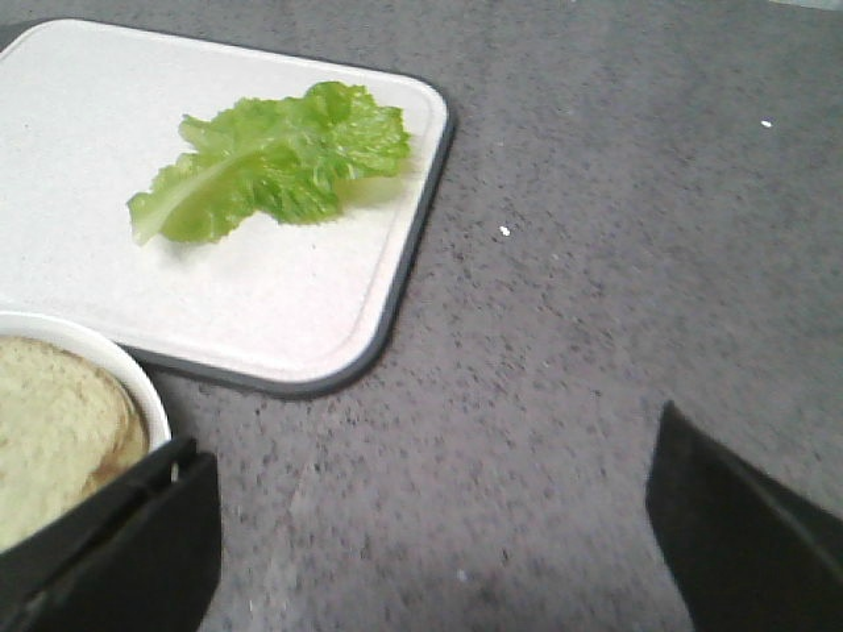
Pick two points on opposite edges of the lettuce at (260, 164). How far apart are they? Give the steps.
True size ≈ 14.1 cm
Opposite edges: (152, 187), (407, 134)
Size in pixels = √((407 - 152)² + (187 - 134)²) = 260 px
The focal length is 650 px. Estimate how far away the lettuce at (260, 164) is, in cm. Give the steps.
Distance from the camera = focal length × true size / size in pixels = 650 × 14.1 / 260 = 35.2 cm
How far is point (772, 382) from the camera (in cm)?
31.2
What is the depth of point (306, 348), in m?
0.305
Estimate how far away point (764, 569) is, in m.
0.081
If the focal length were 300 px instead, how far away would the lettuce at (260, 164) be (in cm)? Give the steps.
Distance from the camera = focal length × true size / size in pixels = 300 × 14.1 / 260 = 16.3 cm
